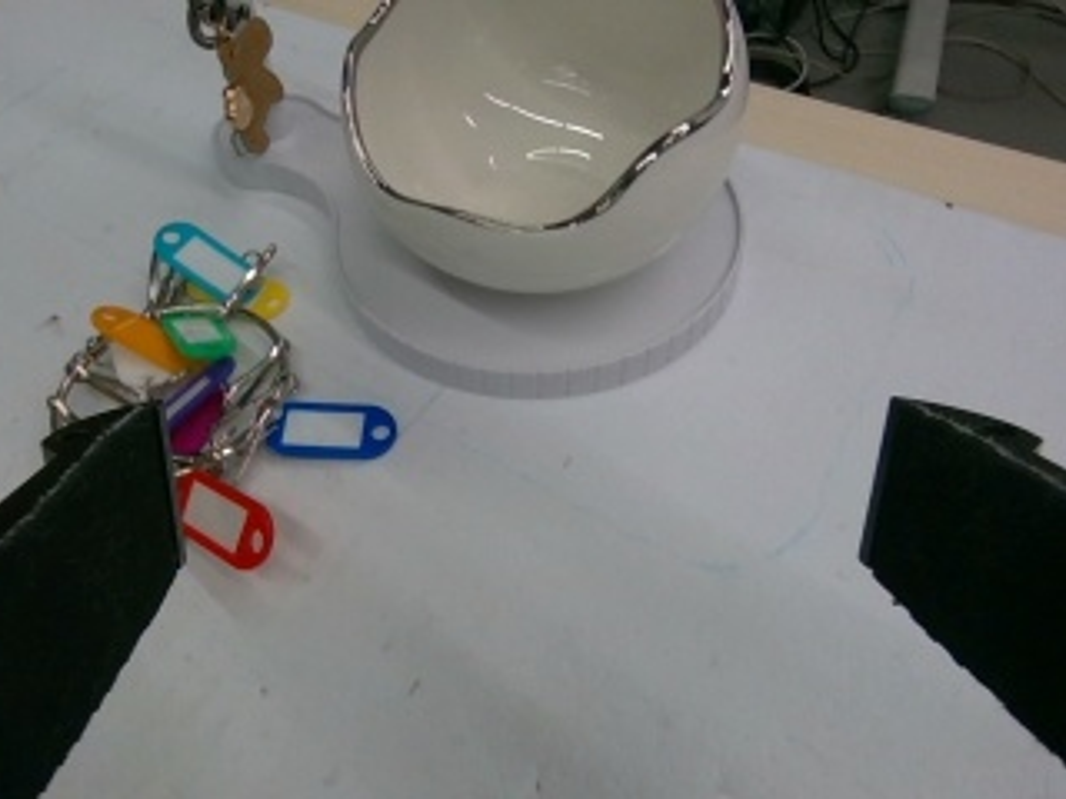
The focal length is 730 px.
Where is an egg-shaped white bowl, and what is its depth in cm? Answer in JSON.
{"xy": [544, 111], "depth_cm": 28.8}
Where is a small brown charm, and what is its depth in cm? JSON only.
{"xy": [254, 91], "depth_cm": 31.1}
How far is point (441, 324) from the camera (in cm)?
26.9
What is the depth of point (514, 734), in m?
0.20
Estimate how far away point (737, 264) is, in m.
0.28
